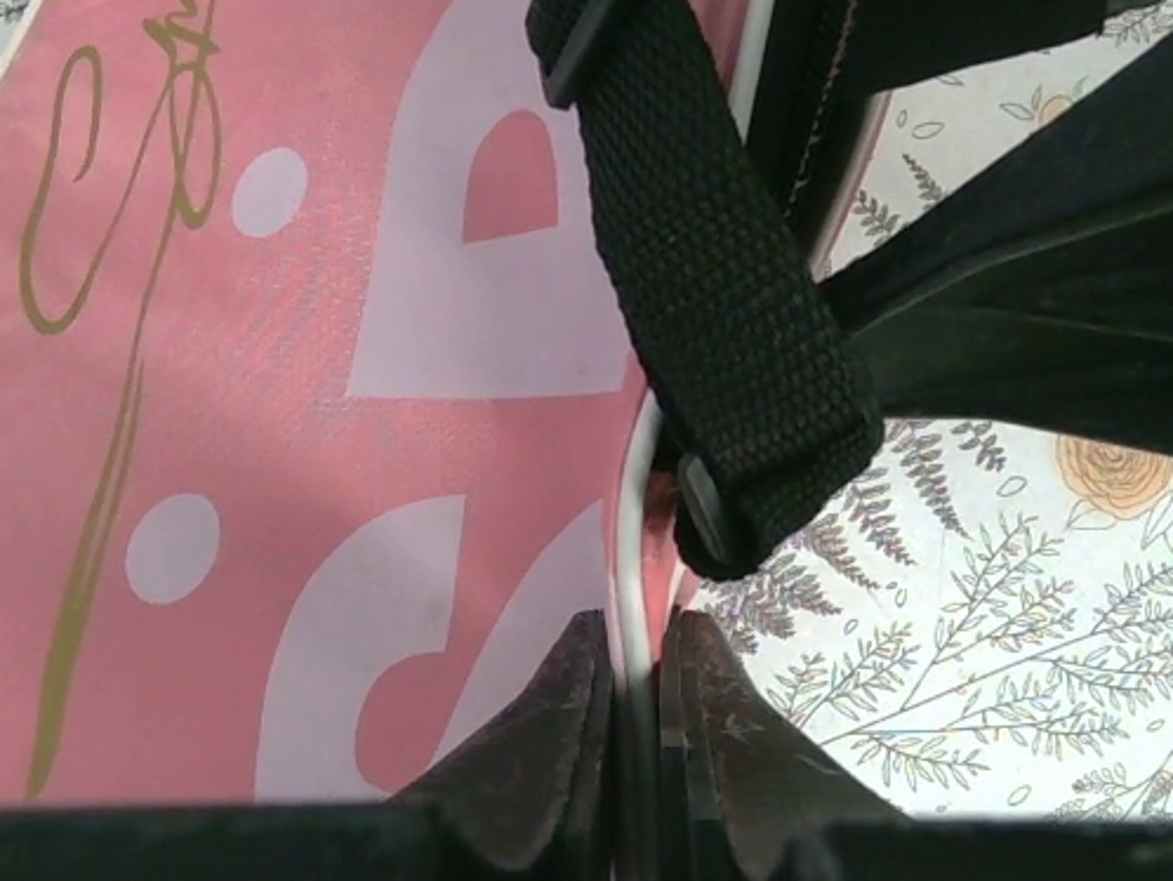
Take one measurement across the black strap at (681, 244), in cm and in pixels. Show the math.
Actual size ~ 1.9 cm
Edges: (606, 267), (782, 214)
Size in pixels = sqrt((782 - 606)**2 + (267 - 214)**2) = 184 px
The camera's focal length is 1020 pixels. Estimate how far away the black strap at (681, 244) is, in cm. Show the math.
Depth = focal length * actual size / size in pixels = 1020 * 1.9 / 184 = 10.5 cm
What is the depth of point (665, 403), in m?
0.10
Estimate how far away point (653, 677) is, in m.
0.12
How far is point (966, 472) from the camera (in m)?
0.29
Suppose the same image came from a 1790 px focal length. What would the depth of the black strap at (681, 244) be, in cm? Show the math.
Depth = focal length * actual size / size in pixels = 1790 * 1.9 / 184 = 18.5 cm
